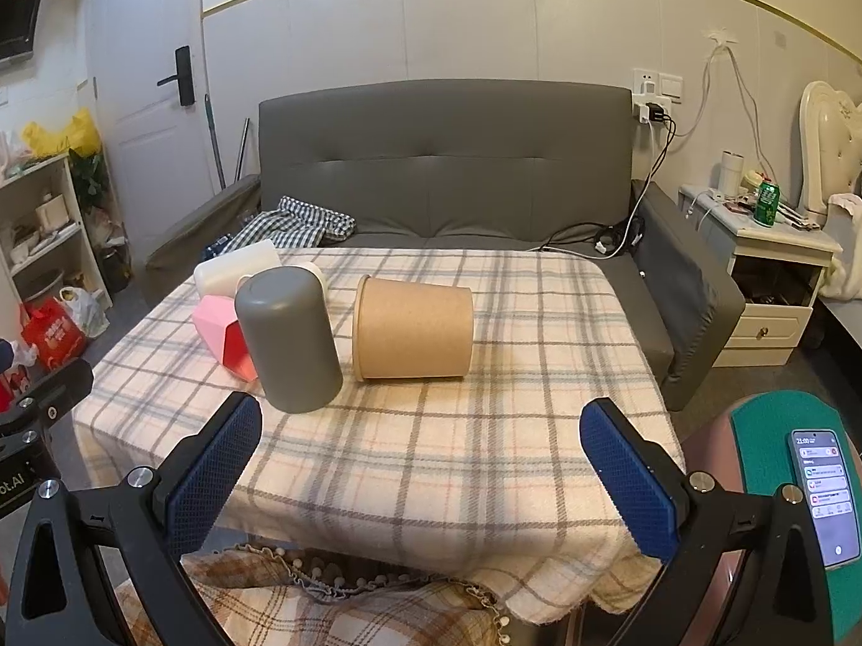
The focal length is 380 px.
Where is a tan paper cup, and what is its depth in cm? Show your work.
Location: (414, 330)
Endpoints: (353, 327), (472, 335)
Size in pixels = sqrt((472 - 353)**2 + (335 - 327)**2) = 119 px
True size ~ 8.8 cm
Distance = focal length * true size / size in pixels = 380 * 8.8 / 119 = 28.1 cm
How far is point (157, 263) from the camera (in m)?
0.830
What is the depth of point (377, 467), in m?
0.243
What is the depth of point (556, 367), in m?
0.322
